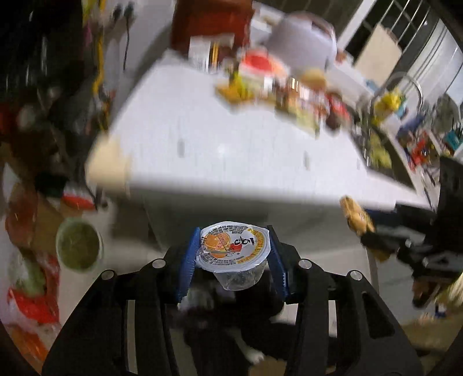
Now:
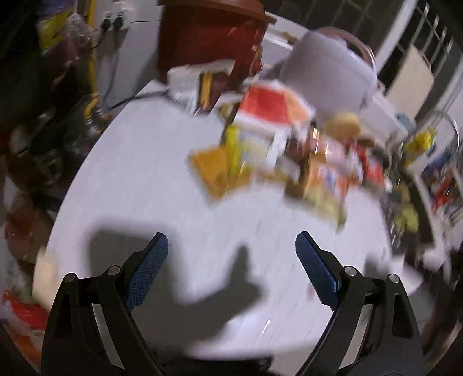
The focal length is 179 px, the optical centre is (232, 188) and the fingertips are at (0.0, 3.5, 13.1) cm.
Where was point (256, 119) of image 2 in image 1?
[252, 70]
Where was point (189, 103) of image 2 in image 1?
[204, 62]
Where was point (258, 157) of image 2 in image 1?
[256, 91]
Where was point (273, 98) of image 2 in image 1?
[261, 58]
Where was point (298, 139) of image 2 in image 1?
[280, 85]
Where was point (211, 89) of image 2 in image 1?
[218, 53]
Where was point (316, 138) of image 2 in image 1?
[292, 82]
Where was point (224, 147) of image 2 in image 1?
[234, 84]
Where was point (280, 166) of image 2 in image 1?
[271, 96]
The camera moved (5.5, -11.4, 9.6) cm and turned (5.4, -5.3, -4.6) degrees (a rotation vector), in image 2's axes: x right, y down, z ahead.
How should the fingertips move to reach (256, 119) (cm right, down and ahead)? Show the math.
Match in image 1: (252, 70)
Lens distortion: too large to triangulate
Depth by eye ≈ 22.5 cm
Right of the camera ≈ 3.2 cm
Down from the camera ≈ -9.2 cm
Offset = (right, down, depth) - fingertips = (3.2, -9.2, 22.5) - (0.0, 3.5, 13.1) = (3.2, -12.7, 9.4) cm
Between the fingers? no
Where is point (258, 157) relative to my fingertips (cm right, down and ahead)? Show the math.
Match in image 1: (256, 91)
Lens distortion: too large to triangulate
Depth by eye ≈ 19.7 cm
Right of the camera = (x - centre x) · depth / focal length = (258 - 232) · 19.7 / 179 = 2.9 cm
Down from the camera = (y - centre y) · depth / focal length = (157 - 188) · 19.7 / 179 = -3.4 cm
Offset = (right, down, depth) - fingertips = (2.9, -3.4, 19.7) - (0.0, 3.5, 13.1) = (2.9, -6.9, 6.6) cm
Between the fingers? no
